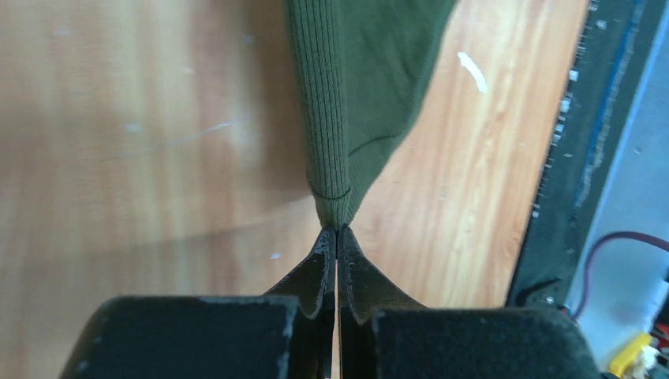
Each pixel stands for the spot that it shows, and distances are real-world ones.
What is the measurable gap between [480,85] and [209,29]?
165mm

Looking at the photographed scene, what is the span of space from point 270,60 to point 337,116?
3.8cm

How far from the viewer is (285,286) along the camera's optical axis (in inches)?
3.33

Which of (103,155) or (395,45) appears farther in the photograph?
(395,45)

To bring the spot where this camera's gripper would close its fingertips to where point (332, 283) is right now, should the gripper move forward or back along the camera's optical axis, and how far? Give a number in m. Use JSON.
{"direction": "back", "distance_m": 0.060}

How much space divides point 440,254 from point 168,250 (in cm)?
18.5

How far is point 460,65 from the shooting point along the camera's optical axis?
0.202 meters

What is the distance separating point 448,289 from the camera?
27.5cm

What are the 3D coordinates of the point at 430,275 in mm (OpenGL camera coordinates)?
(67, -62, -256)

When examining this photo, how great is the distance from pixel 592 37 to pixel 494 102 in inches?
4.58

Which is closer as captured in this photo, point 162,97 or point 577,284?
point 162,97

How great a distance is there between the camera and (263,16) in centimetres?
13.9

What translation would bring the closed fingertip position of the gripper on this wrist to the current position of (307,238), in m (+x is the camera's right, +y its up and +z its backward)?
(-0.017, -0.008, -0.037)

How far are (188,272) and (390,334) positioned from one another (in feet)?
0.484

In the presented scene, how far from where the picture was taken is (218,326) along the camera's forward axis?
33mm

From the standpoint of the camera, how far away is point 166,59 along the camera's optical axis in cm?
12.6

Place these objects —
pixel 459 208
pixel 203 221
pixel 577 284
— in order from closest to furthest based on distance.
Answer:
pixel 203 221, pixel 459 208, pixel 577 284

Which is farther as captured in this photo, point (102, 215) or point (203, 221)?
point (203, 221)

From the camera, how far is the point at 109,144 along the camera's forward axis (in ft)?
0.413

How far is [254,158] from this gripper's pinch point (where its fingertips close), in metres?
0.051

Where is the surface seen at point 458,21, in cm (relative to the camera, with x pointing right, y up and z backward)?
(6.6, 9.6, -19.1)

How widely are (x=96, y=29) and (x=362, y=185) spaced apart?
0.420 ft

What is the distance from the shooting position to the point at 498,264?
1.000 ft

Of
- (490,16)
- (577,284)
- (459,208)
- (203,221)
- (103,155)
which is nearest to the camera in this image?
(103,155)

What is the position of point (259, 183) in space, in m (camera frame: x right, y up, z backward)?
(-0.039, 0.004, -0.162)

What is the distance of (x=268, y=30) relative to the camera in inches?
5.57

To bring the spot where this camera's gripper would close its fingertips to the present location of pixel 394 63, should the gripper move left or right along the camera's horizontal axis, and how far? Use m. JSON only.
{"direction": "right", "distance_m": 0.029}
